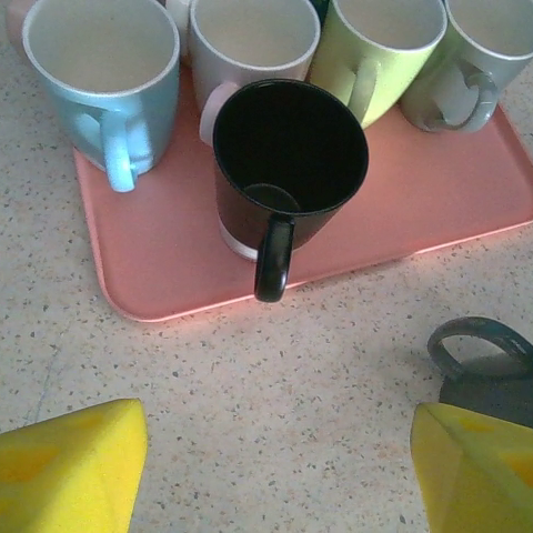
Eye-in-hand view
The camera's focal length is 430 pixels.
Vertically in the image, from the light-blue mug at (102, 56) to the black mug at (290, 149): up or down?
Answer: Down
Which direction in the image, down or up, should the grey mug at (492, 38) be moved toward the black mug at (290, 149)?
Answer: Down
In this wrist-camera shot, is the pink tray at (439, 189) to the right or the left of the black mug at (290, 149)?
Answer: Right
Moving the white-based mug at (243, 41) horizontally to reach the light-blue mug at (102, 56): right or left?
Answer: Left
